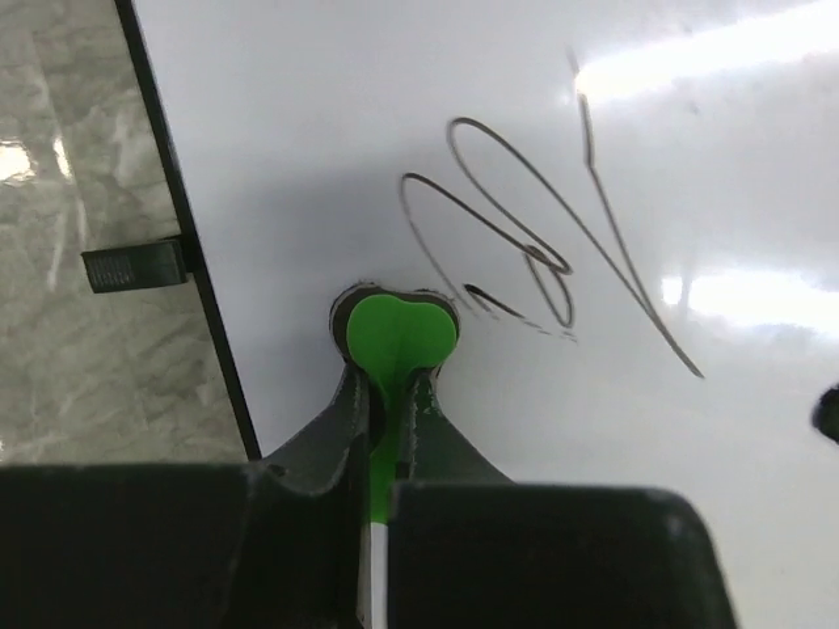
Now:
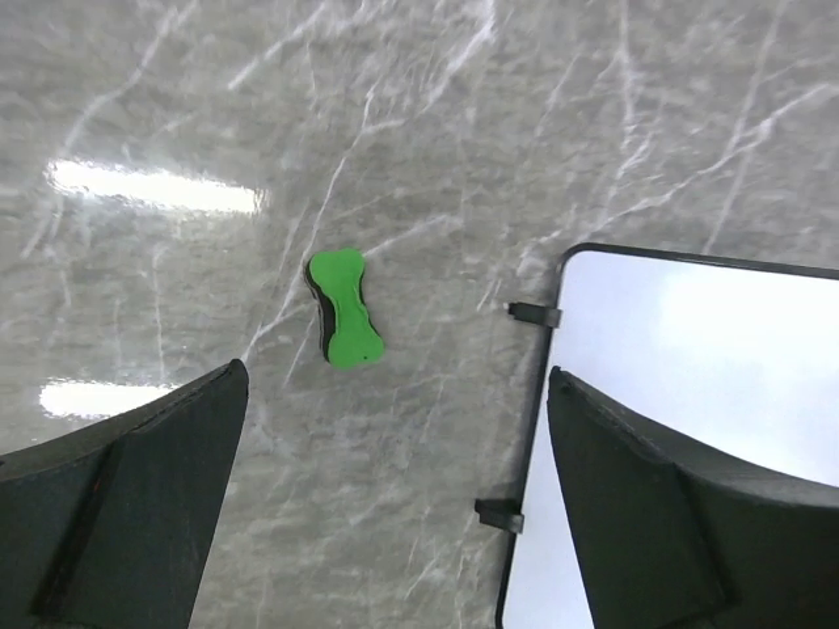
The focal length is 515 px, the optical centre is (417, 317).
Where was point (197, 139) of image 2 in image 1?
out of view
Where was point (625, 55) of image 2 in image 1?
out of view
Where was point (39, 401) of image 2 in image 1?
out of view
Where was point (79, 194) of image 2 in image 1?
out of view
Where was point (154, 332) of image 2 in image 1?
out of view
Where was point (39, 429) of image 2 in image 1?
out of view
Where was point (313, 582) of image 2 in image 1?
out of view
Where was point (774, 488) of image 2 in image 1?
on the gripper
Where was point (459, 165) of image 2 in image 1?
out of view
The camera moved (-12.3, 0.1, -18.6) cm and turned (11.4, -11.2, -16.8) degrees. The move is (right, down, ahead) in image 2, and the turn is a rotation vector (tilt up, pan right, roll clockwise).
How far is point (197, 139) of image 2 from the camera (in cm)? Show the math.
Match in image 1: out of view, so can't triangulate
Estimated depth ≈ 30.1 cm
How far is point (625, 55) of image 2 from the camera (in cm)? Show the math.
Match in image 1: out of view, so can't triangulate
Estimated depth ≈ 38.3 cm
